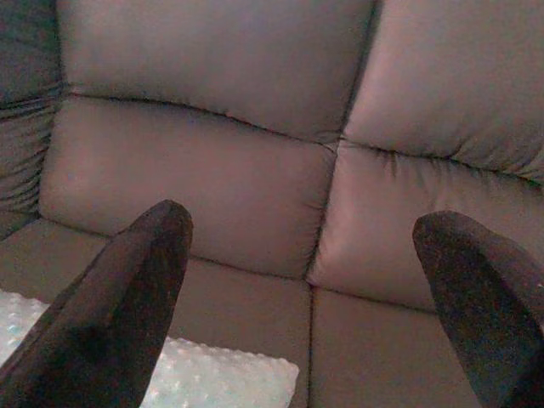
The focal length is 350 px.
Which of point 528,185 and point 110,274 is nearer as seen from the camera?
point 110,274

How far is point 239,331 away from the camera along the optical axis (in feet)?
1.64

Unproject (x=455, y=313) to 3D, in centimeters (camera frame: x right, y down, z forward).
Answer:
(4.2, 2.7, 8.0)

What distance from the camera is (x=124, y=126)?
58.7 cm

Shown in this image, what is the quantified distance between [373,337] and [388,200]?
224 millimetres

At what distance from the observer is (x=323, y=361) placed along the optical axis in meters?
0.49

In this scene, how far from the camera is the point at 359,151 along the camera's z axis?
1.970 ft

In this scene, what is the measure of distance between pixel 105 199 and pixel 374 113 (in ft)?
1.56

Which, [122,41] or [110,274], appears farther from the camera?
[122,41]

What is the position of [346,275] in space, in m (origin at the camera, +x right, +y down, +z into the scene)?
(0.126, 0.136, 0.607)

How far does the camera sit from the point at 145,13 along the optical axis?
501 mm

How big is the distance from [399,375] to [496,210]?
31.4 cm

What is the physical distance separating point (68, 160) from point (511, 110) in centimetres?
72.5

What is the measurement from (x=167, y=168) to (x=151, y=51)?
0.18m

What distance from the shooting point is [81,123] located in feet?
1.94

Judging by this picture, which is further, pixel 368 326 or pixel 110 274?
pixel 368 326

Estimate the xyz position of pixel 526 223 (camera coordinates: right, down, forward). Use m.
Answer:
(0.416, 0.041, 0.566)

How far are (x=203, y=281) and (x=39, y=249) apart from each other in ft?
0.89

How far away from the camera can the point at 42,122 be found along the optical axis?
61.0 cm

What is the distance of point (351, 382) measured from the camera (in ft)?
1.52

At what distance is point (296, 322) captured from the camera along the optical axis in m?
0.55
